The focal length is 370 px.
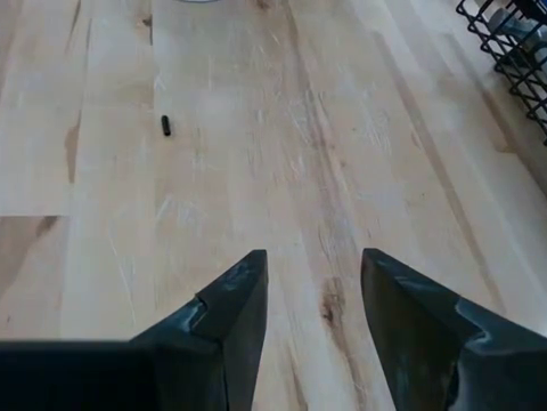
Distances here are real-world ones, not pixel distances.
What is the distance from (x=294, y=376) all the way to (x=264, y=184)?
0.386ft

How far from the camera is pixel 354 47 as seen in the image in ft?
1.195

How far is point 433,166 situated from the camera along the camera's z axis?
1.006 feet

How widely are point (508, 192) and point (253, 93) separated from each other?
23.8 centimetres

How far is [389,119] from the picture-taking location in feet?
1.055

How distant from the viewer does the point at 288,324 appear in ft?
0.666

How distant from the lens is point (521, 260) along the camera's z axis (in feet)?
0.918

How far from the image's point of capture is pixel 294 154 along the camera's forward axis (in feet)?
0.877

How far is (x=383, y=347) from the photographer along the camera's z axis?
0.302 ft

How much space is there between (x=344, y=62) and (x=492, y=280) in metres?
0.226

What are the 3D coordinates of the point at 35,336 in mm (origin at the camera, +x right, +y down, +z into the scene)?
(-107, 59, 167)

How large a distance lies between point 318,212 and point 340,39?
0.209 m

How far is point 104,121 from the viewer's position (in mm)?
235

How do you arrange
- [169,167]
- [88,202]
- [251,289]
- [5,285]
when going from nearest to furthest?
[251,289], [5,285], [88,202], [169,167]

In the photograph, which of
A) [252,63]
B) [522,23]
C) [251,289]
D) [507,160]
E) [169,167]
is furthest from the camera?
[522,23]

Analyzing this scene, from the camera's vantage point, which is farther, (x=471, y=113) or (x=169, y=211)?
(x=471, y=113)

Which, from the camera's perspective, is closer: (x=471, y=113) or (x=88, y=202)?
(x=88, y=202)

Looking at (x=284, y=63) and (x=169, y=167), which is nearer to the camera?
(x=169, y=167)

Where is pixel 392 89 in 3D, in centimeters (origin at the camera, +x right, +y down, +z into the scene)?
(11.3, -11.0, 34.6)

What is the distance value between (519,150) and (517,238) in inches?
4.44

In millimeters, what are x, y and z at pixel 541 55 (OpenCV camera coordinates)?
(276, -154, 369)

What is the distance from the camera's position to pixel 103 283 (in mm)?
186

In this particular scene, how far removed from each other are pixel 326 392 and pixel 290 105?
0.204 m
